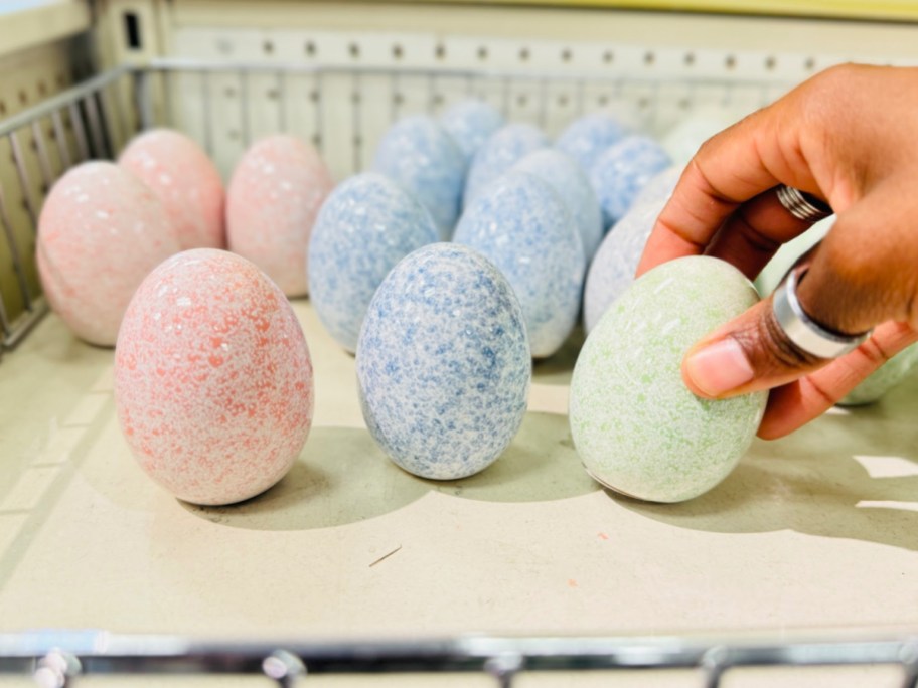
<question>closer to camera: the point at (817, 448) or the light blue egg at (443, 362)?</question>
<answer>the light blue egg at (443, 362)</answer>
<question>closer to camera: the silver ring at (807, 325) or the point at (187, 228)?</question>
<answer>the silver ring at (807, 325)</answer>
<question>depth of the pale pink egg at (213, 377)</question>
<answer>29.7 cm</answer>
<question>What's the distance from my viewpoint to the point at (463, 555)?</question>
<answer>30.8 cm</answer>
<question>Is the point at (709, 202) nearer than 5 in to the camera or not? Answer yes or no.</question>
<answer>no</answer>
